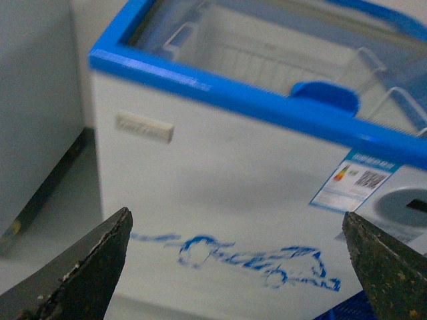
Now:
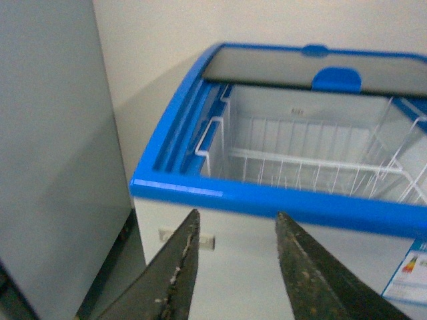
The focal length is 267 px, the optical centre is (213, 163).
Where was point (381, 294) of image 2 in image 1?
[311, 200]
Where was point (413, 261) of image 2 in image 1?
[345, 169]
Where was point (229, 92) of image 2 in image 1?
[206, 5]
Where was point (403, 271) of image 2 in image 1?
[334, 179]
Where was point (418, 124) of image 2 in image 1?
[376, 73]
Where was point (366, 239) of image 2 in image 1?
[312, 144]
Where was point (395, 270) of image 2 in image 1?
[328, 178]
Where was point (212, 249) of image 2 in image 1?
[167, 142]
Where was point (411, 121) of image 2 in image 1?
[371, 71]
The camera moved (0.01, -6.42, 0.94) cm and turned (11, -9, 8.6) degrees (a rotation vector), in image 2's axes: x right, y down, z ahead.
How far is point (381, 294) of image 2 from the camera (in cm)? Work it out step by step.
In image 1: (311, 200)
Lens distortion: small
With the camera's turn undone = (311, 200) rotated by (-11, 9, -8.6) degrees = (377, 239)
Disparity in y = 239 - 294 = -55 px
Pixels from centre = 239 - 163 = 76 px
Depth = (focal length × move down - pixels from centre × move ahead) / disparity = (267 × (-6.42) - 76 × 0.94) / (-55) = (-1714.14 - 71.44) / (-55) = -1785.58 / (-55) = 32.5 cm
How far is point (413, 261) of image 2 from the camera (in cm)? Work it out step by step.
In image 1: (345, 169)
Lens distortion: small
With the camera's turn undone = (345, 169) rotated by (-11, 9, -8.6) degrees = (408, 198)
Disparity in y = 198 - 261 = -63 px
Pixels from centre = 198 - 163 = 35 px
Depth = (focal length × move down - pixels from centre × move ahead) / disparity = (267 × (-6.42) - 35 × 0.94) / (-63) = (-1714.14 - 32.9) / (-63) = -1747.04 / (-63) = 27.7 cm
